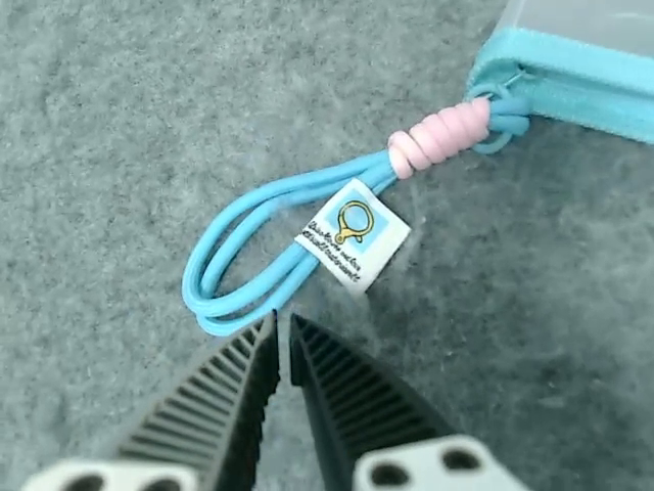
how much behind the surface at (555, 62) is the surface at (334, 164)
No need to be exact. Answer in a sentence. It's 33 mm deeper.
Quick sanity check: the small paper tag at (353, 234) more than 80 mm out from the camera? yes
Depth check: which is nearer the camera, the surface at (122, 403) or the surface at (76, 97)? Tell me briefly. The surface at (122, 403), by the look of it.
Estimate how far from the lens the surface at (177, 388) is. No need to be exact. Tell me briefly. About 96 mm.
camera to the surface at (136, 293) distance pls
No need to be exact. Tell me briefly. About 170 mm.
